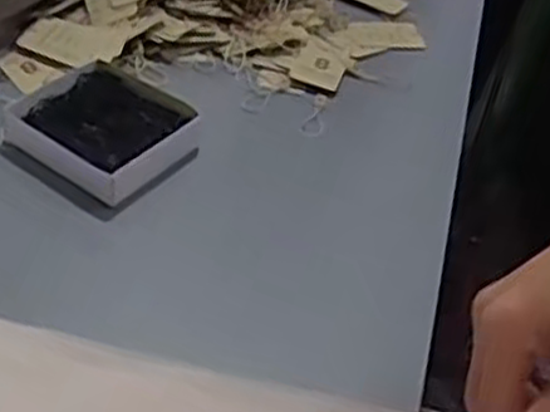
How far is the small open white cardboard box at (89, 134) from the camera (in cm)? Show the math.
Edge pixels: (2, 139), (200, 118)
True size ≈ 14.2 cm
Size in pixels = √((200 - 2)² + (139 - 118)²) = 199 px
Focal length ≈ 920 px
Depth = focal length · true size / size in pixels = 920 · 14.2 / 199 = 65.6 cm
